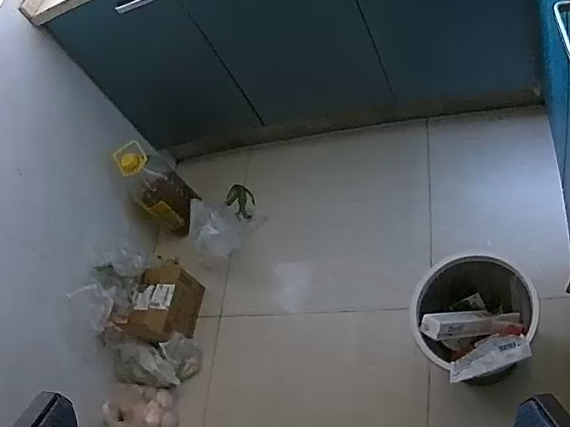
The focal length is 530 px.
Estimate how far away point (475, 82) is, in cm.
129.9
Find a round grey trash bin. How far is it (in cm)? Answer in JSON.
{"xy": [466, 274], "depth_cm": 102.0}
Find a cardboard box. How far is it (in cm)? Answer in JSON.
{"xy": [167, 305], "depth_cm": 136.2}
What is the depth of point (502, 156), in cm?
133.3
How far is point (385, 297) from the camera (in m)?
1.29
